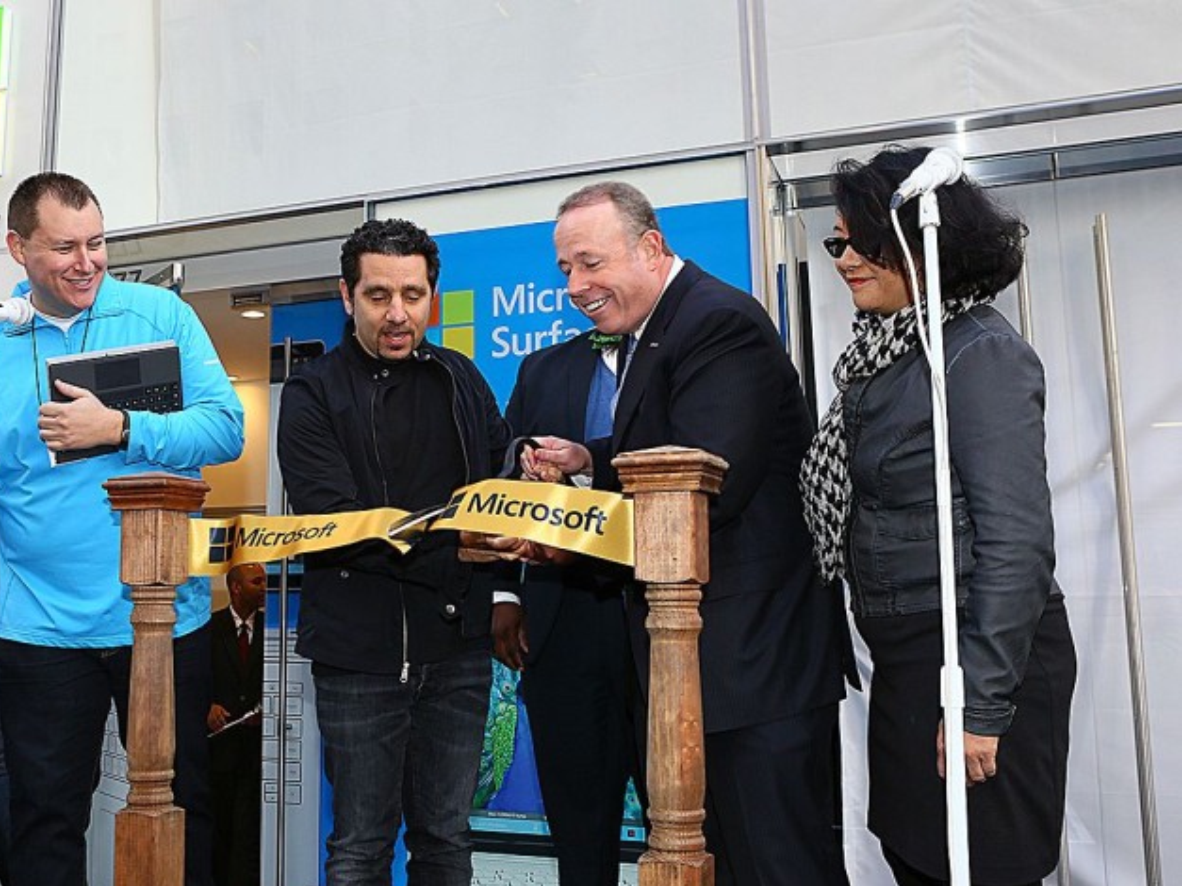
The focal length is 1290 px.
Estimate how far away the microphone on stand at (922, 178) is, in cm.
189.6
